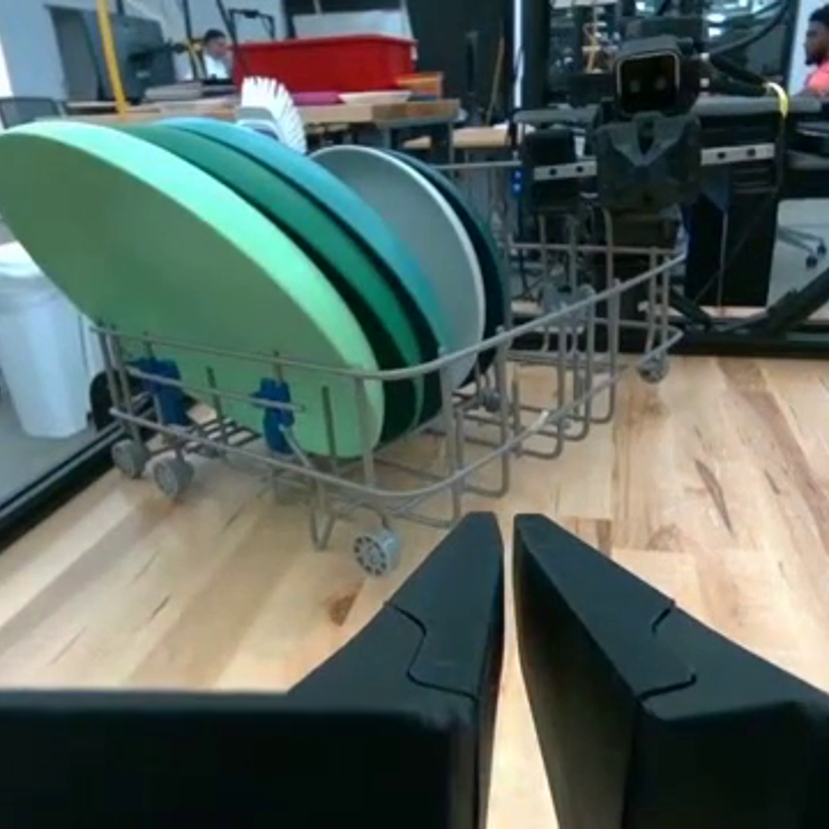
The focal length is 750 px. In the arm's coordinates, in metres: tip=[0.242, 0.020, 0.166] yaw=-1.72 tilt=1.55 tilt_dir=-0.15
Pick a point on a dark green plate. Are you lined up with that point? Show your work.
Dark green plate: pixel (265, 192)
Going straight down, the gripper lands: below the image
Offset right in the image ≈ -0.091 m
Offset up in the image ≈ 0.261 m
Image right, in the arm's axes = (cos(yaw), sin(yaw)) = (cos(-1.72), sin(-1.72)) = (-0.149, -0.989)
Image up, in the arm's axes = (-sin(yaw), cos(yaw)) = (0.989, -0.149)
Move = offset right × image right + offset up × image up = -0.091 × (-0.149, -0.989) + 0.261 × (0.989, -0.149) = (0.272, 0.051) m
Target = tip + move = (0.242, 0.020) + (0.272, 0.051) = (0.514, 0.071) m
Length of the move = √(0.272² + 0.051²) = 0.277 m
Lined up (within 0.02 m)? 0.277 ≥ 0.02, so no
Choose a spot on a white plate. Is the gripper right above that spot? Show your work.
White plate: pixel (394, 187)
Going straight down, the gripper lands: below the image
Offset right in the image ≈ -0.042 m
Offset up in the image ≈ 0.407 m
Image right, in the arm's axes = (cos(yaw), sin(yaw)) = (cos(-1.72), sin(-1.72)) = (-0.149, -0.989)
Image up, in the arm's axes = (-sin(yaw), cos(yaw)) = (0.989, -0.149)
Move = offset right × image right + offset up × image up = -0.042 × (-0.149, -0.989) + 0.407 × (0.989, -0.149) = (0.409, -0.019) m
Target = tip + move = (0.242, 0.020) + (0.409, -0.019) = (0.651, 0.001) m
Length of the move = √(0.409² + (-0.019)²) = 0.409 m
Lined up (within 0.02 m)? 0.409 ≥ 0.02, so no
